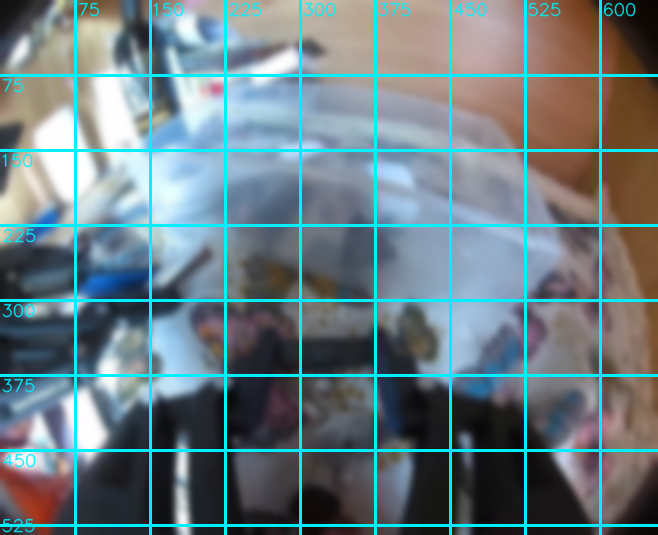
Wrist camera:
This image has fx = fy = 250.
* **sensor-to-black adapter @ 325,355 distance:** 11.0 centimeters
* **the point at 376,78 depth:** 26.9 centimeters
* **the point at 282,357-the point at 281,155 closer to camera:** The point at 282,357
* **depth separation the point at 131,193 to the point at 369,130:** 4.9 centimeters
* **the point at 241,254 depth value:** 15.5 centimeters
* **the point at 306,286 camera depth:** 14.0 centimeters
